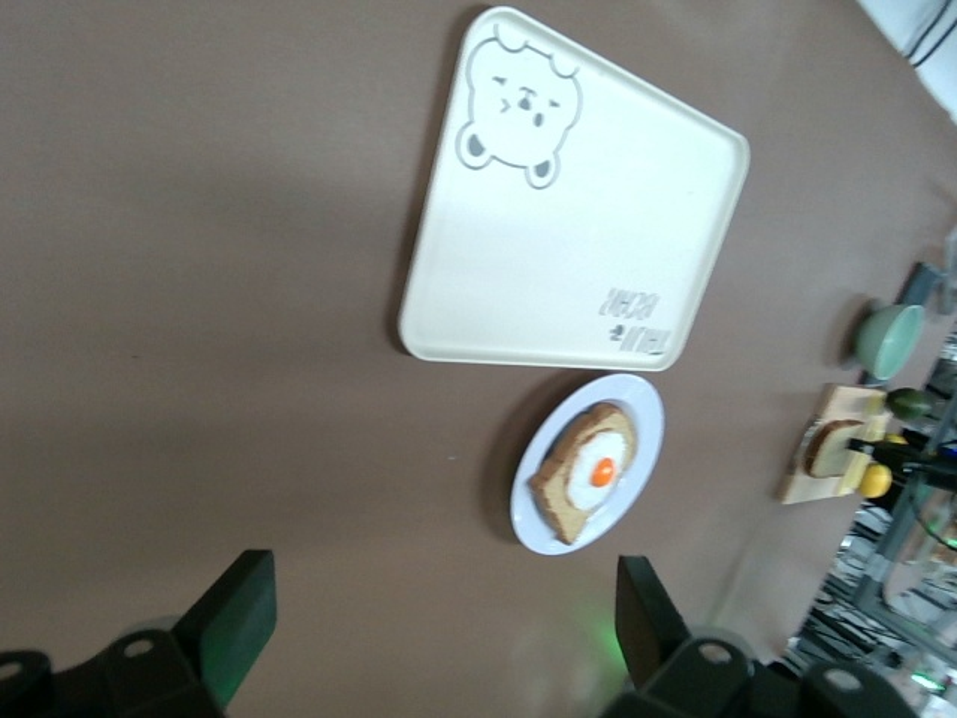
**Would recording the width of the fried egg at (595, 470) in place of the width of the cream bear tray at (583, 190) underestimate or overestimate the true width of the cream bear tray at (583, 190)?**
Underestimate.

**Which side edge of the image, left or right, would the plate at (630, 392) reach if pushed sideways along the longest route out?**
Left.

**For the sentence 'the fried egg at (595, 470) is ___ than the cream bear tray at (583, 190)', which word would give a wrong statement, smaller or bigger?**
Bigger.

